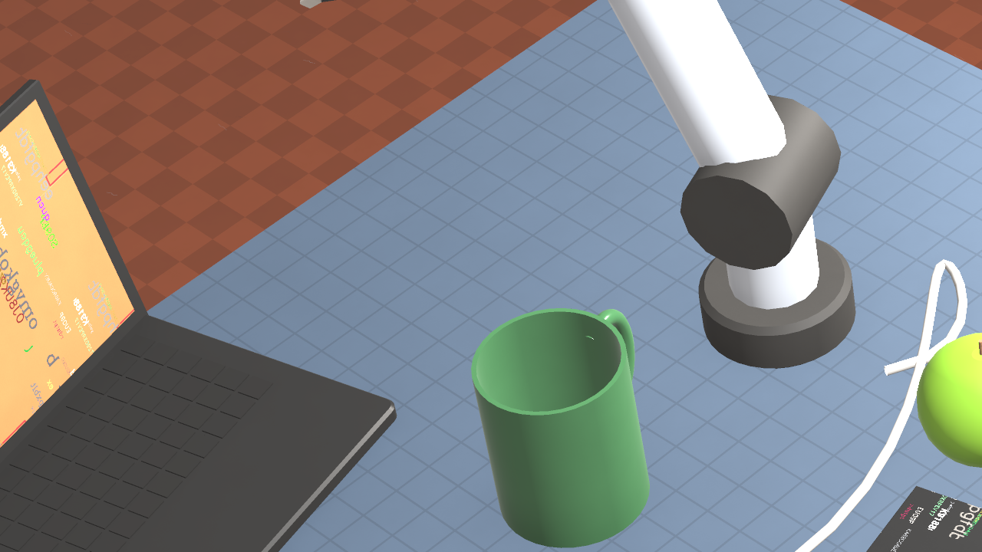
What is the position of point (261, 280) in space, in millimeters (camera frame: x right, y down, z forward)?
(-149, 3, 2335)

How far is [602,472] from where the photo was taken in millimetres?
2076

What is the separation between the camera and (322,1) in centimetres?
224.2

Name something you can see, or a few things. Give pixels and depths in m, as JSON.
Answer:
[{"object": "mug", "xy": [571, 449], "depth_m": 2.056}]

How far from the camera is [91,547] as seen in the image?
215.4cm

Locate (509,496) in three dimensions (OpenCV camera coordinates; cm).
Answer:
(1.1, 13.0, 210.2)

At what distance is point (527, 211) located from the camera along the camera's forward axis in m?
2.346

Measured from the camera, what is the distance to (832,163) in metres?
2.156

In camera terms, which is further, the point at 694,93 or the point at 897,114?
the point at 897,114

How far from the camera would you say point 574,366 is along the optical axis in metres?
2.130

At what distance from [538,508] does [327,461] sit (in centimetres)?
15.6

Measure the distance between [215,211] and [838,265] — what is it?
60.85 inches

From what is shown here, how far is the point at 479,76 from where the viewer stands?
148.46 inches

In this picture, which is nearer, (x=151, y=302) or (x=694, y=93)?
(x=694, y=93)

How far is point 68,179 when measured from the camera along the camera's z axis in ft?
7.349

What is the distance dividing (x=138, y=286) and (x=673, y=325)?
143.5cm

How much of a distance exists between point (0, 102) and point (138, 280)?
1.211ft

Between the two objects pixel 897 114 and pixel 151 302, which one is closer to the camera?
pixel 897 114
